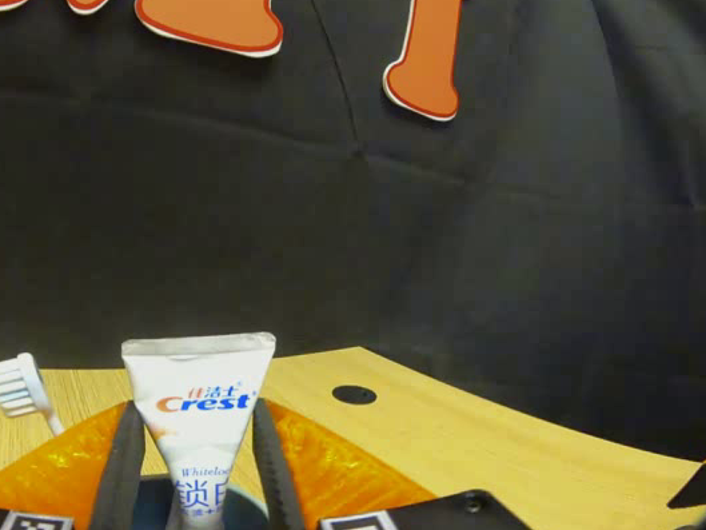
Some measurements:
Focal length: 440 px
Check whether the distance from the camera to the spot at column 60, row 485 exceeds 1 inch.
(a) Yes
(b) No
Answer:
a
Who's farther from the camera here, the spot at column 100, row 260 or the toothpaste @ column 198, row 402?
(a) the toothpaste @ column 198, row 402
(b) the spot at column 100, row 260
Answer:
b
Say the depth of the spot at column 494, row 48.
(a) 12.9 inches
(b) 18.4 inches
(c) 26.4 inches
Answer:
c
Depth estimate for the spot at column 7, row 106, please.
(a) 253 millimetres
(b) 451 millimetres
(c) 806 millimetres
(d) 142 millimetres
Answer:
a
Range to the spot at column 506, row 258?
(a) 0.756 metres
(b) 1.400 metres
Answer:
a
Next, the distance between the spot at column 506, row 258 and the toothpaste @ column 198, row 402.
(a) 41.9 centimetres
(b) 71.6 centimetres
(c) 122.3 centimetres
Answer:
b
